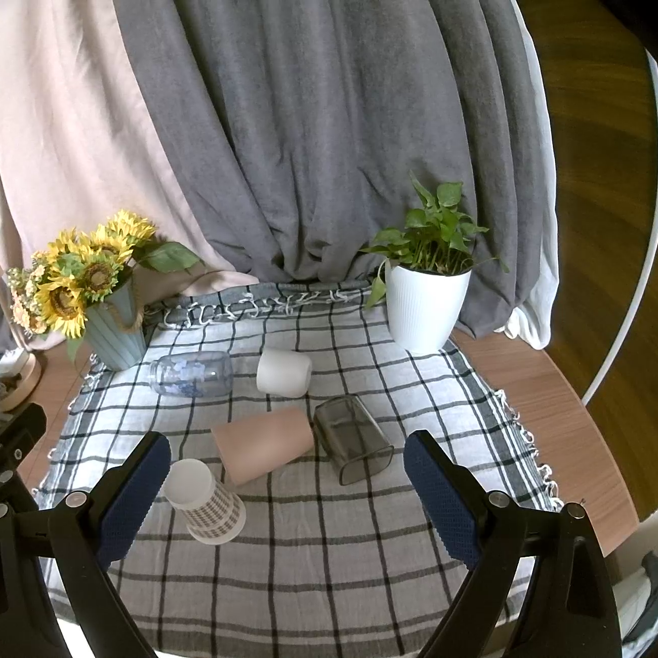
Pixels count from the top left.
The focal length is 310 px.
Prompt: How much distance separates the camera from the white cup located at (284,374)? Report lengths in centimeters. Digits only.
Response: 41.5

Prompt: How much distance separates the camera from the smoky square cup located at (350,438)? Report lengths in centimeters. Digits only.
Response: 32.4

Prompt: How much distance separates the camera from the checked cloth? Report lengths in centimeters. Digits only.
Response: 26.8

Prompt: How much distance separates the camera from the pink cup located at (265,444)? Report lengths in centimeters. Digits only.
Response: 32.4

Prompt: How much distance separates the camera from the white plant pot? Report lengths in centimeters. Digits only.
Response: 42.2

Prompt: How much distance separates the camera from the checked paper cup located at (206,507)? Report lengths in centimeters. Digits only.
Response: 24.9

Prompt: How much distance separates the camera from the sunflower vase? Report lengths in centimeters. Digits only.
Response: 47.2

